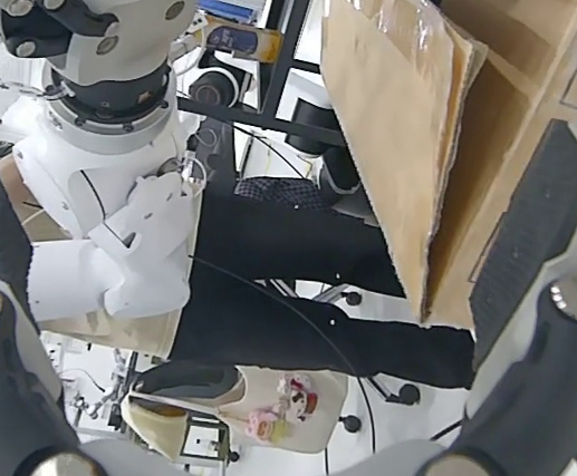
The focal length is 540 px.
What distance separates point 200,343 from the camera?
3.447 feet

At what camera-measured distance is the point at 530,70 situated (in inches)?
7.06

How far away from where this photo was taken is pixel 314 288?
1192 millimetres

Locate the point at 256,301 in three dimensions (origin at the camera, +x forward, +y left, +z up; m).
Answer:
(1.054, 0.063, -0.117)

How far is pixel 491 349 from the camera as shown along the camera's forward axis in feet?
0.288

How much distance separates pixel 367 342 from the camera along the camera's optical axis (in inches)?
43.91

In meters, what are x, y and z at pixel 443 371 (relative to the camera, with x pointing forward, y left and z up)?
(1.141, -0.297, -0.258)

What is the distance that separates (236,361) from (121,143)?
83.5 cm

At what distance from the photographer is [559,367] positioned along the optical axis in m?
0.071

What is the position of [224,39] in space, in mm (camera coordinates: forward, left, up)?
(1004, 130, 371)

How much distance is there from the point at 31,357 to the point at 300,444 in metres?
1.456

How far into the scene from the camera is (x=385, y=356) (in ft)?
3.672

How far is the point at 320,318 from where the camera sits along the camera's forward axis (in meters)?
1.096

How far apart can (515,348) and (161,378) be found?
1347 mm

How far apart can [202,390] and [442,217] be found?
4.031ft

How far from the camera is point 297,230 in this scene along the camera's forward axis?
111.5 centimetres

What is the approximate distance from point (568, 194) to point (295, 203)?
1.092 meters

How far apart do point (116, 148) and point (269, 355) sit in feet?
2.677

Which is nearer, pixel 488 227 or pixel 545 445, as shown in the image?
pixel 545 445
